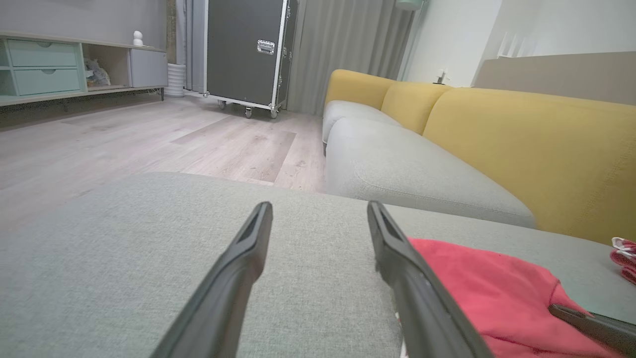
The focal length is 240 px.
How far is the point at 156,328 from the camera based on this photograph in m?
0.169

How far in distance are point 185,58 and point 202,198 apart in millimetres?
3728

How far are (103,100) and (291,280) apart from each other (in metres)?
2.815

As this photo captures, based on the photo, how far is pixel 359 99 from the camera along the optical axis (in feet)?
8.861

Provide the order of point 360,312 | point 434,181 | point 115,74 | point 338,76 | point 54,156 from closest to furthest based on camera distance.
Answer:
point 360,312, point 434,181, point 54,156, point 115,74, point 338,76

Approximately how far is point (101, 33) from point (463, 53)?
3039 millimetres

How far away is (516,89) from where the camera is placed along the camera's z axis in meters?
1.287

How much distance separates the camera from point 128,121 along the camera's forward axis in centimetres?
175.4

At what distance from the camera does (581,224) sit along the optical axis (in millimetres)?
619

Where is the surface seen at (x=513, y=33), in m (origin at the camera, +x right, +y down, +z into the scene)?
(1.298, -1.037, 1.538)

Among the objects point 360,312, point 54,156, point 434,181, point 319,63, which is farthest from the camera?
point 319,63

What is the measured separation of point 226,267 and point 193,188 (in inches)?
13.70

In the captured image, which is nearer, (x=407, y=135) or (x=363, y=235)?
(x=363, y=235)

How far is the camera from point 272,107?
2512 millimetres

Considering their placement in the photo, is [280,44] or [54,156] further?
[280,44]

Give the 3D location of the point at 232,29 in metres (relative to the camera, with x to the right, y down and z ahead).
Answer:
(-0.792, -1.485, 2.218)

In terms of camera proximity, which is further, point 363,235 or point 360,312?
point 363,235

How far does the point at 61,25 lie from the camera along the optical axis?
5.422 ft

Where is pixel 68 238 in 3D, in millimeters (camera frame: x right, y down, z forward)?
(-252, 51, 235)

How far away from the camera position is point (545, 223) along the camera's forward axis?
0.689 metres

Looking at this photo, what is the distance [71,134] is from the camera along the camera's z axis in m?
1.352

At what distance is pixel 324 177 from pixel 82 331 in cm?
137.1

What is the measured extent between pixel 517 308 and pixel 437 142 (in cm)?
137.3
